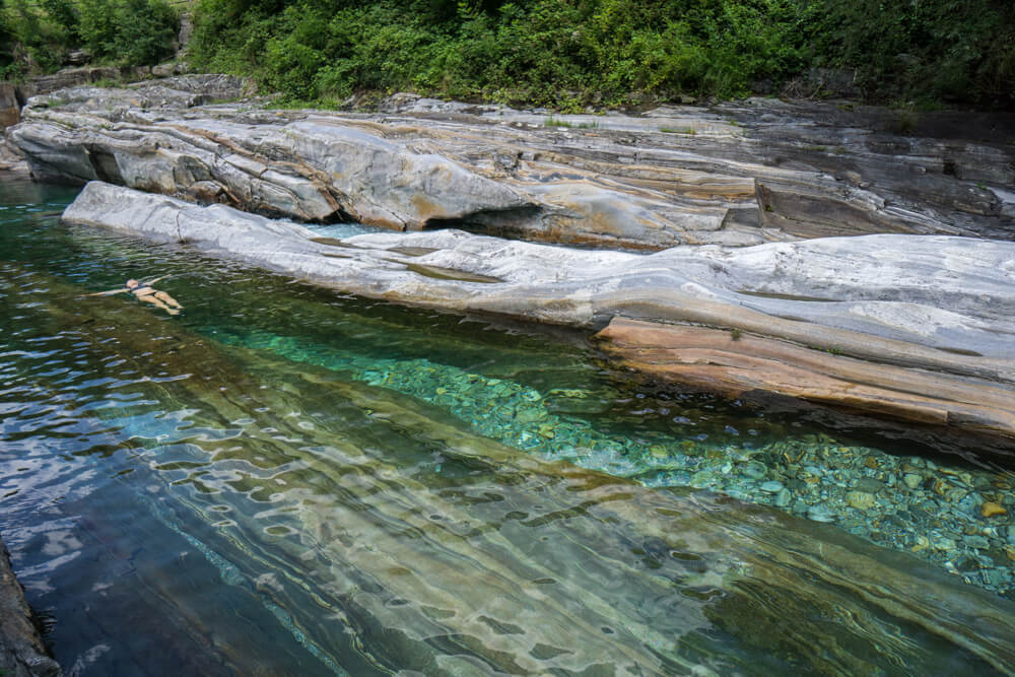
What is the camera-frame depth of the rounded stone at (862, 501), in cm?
362.5
